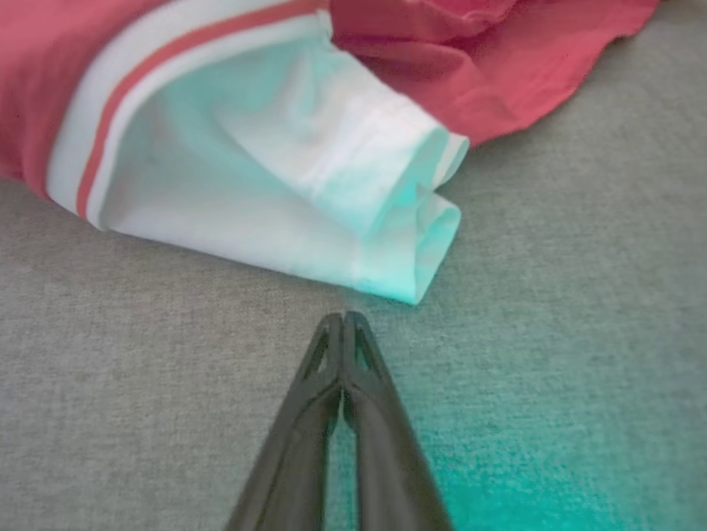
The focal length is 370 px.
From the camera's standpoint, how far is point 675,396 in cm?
8.5

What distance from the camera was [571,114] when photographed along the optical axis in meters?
0.137

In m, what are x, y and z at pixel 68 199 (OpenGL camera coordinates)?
(-0.082, 0.019, -0.103)

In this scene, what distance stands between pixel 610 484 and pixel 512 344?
3.6 centimetres

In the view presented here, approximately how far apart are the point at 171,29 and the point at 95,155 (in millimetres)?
36

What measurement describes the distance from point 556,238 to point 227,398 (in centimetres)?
10.3

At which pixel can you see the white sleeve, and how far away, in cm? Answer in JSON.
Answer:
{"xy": [323, 198], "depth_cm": 8.9}

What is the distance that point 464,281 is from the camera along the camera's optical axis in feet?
0.345

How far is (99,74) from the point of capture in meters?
0.080

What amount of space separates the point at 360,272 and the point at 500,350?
0.134 feet

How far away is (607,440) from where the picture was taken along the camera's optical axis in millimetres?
82

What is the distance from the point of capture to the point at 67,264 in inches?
4.74

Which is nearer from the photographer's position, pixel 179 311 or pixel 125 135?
pixel 125 135

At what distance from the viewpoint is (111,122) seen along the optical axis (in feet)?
0.274

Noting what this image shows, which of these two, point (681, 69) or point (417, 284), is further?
point (681, 69)

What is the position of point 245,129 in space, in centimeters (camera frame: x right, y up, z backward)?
(-2.6, 3.3, -9.1)

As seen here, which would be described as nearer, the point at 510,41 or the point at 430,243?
the point at 430,243

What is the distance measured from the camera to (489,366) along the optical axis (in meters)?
0.093
